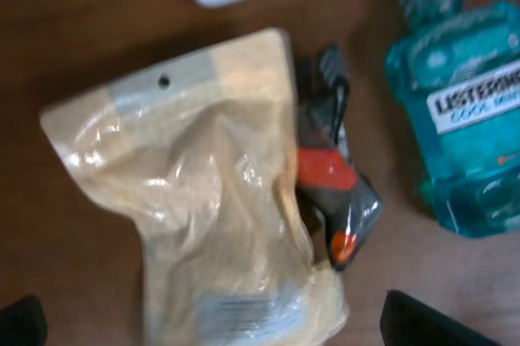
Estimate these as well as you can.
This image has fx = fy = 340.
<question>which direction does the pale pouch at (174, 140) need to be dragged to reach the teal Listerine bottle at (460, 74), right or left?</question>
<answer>right</answer>
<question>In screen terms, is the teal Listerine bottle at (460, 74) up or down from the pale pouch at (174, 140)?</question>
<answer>up</answer>
